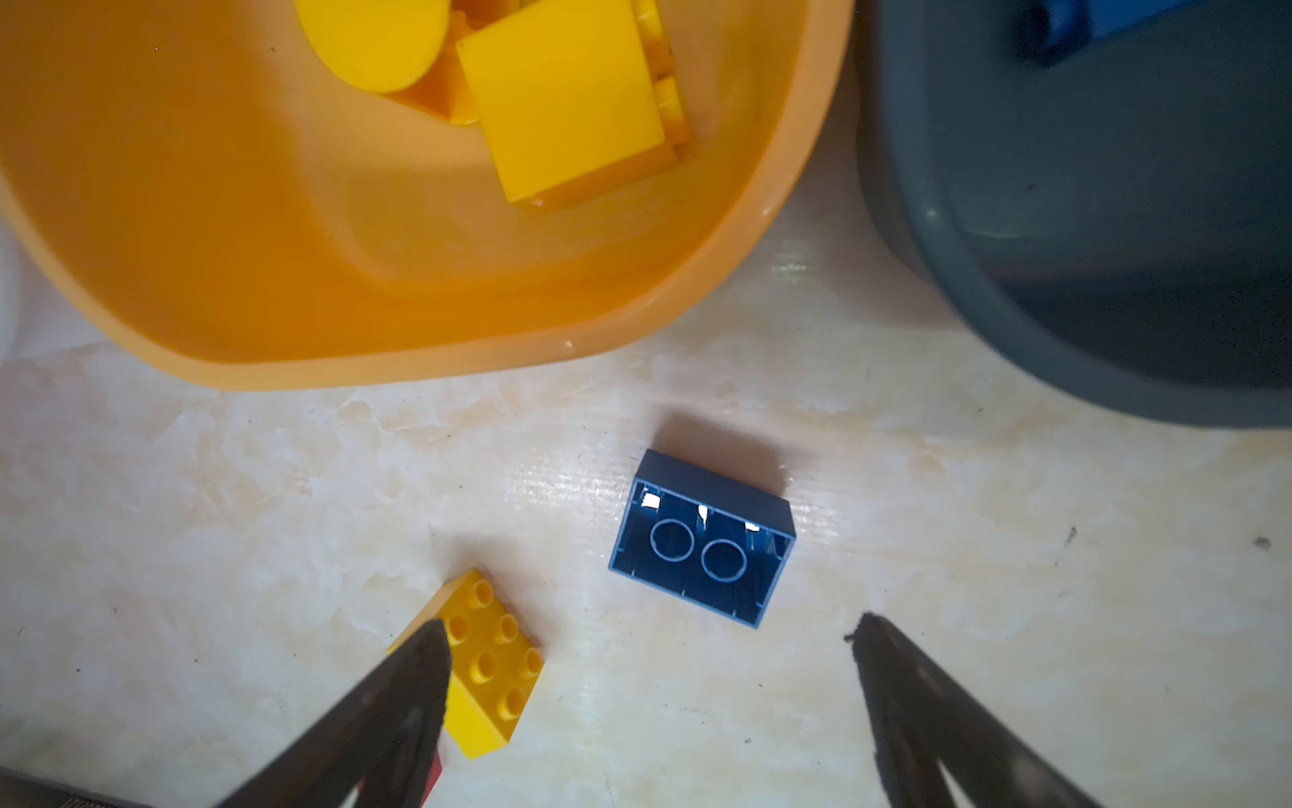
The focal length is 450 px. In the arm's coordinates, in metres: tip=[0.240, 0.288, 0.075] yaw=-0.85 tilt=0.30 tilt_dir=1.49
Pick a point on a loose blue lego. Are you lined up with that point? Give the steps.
Loose blue lego: at (702, 537)
Where the gripper would land: (676, 531)
Gap right in the image ~ 0.007 m
Gap up in the image ~ -0.004 m
Image right, in the arm's axes = (cos(yaw), sin(yaw)) = (cos(-0.85), sin(-0.85)) = (0.660, -0.751)
Image up, in the arm's axes = (-sin(yaw), cos(yaw)) = (0.751, 0.660)
Move = gap right * image right + gap up * image up = 0.007 * (0.660, -0.751) + (-0.004) * (0.751, 0.660) = (0.002, -0.008) m
New position = tip + move = (0.240, 0.288) + (0.002, -0.008) = (0.242, 0.280) m
Length of the move = sqrt(0.002**2 + (-0.008)**2) = 0.008 m
Lined up (within 0.02 m)? 0.008 < 0.02, so yes
